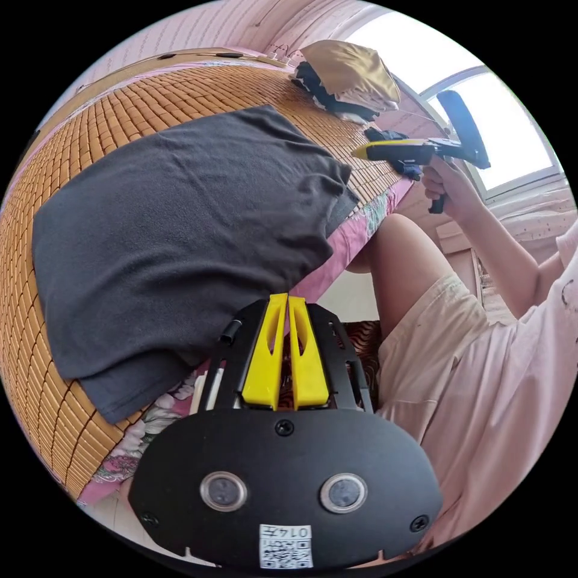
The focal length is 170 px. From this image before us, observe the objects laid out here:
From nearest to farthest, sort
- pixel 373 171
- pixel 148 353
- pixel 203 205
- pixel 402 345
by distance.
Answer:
pixel 148 353 < pixel 203 205 < pixel 402 345 < pixel 373 171

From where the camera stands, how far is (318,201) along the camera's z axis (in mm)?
316

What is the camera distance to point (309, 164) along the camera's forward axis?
0.330 metres

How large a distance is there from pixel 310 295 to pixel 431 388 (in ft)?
0.969

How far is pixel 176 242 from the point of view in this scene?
192mm

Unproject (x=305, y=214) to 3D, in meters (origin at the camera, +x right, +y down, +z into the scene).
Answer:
(0.026, -0.149, 0.294)

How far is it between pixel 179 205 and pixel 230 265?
0.420 feet

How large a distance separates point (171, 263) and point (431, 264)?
0.556 meters

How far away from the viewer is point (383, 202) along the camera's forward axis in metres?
0.491

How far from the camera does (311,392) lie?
0.204 feet

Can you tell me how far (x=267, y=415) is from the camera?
0.049 meters

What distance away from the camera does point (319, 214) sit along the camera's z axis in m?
0.309

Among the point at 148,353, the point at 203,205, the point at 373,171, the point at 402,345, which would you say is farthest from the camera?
the point at 373,171

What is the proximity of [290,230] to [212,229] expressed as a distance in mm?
124

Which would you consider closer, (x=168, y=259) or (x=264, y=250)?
(x=168, y=259)

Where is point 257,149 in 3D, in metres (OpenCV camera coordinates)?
(-0.073, -0.306, 0.276)

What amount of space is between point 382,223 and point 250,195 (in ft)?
1.512

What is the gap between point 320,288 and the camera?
1.104ft

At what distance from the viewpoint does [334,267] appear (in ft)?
1.157

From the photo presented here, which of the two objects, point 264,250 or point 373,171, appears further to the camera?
point 373,171

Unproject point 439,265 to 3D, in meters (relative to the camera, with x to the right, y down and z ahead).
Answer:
(0.398, -0.078, 0.346)

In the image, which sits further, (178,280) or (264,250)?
(264,250)

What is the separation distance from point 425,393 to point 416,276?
0.279 metres
